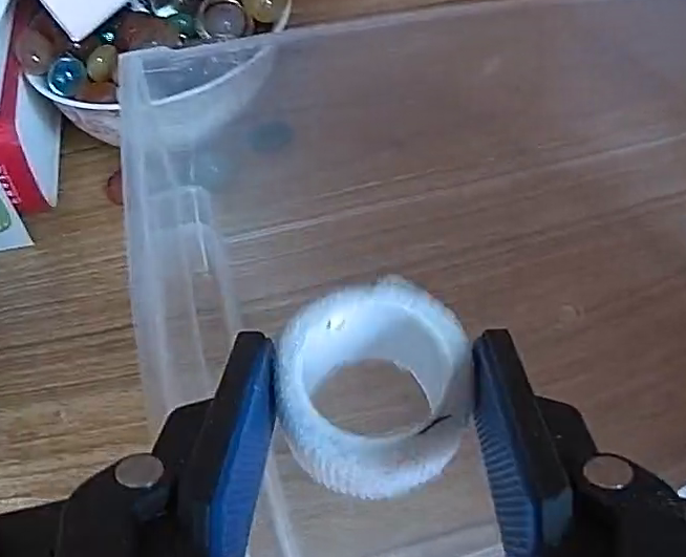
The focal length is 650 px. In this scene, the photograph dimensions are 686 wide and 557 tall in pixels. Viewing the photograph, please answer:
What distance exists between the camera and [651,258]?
223 millimetres

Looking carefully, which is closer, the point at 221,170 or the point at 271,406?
the point at 271,406

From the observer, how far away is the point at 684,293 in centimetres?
21.4

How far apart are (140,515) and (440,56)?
0.17 meters

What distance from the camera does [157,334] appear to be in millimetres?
123

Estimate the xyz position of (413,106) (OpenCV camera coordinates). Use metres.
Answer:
(0.025, -0.060, 0.220)

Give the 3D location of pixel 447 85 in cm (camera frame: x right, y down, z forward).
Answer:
(3.6, -6.7, 21.4)

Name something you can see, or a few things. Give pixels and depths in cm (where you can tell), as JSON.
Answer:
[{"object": "fuzzy white roll", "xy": [372, 403], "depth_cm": 19.7}, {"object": "clear plastic bin", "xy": [587, 162]}]

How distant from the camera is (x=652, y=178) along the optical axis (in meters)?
0.24

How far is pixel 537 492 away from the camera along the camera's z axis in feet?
0.24

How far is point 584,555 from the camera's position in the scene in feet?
0.23

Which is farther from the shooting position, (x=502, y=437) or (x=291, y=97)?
(x=291, y=97)

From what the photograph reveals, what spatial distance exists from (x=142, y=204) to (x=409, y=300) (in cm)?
6.5

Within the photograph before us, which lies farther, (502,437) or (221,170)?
(221,170)

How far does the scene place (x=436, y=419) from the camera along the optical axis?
4.50 inches

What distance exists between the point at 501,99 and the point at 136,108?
0.13m

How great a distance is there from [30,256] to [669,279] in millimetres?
242

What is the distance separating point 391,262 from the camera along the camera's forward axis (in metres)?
0.23
